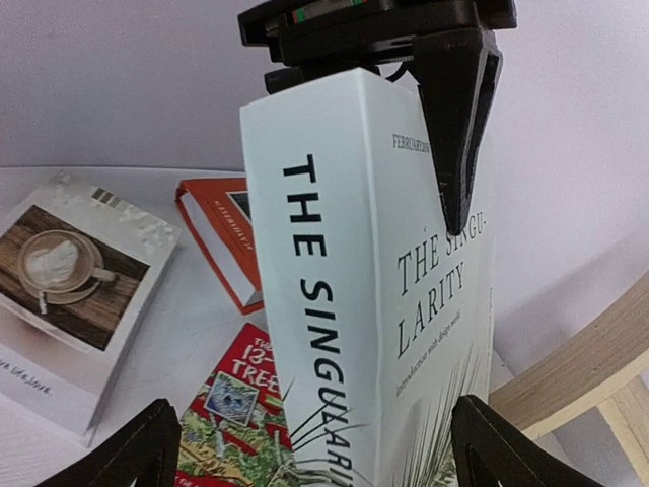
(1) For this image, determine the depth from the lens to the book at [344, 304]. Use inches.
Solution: 3.4 inches.
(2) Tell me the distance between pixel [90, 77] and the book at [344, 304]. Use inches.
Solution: 15.1 inches.
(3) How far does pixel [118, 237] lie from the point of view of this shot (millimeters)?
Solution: 282 millimeters.
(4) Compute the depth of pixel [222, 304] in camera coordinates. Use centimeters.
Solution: 34.8 centimeters.
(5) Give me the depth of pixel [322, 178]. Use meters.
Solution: 0.081 meters.
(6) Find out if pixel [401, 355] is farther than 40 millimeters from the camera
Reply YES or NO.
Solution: YES.
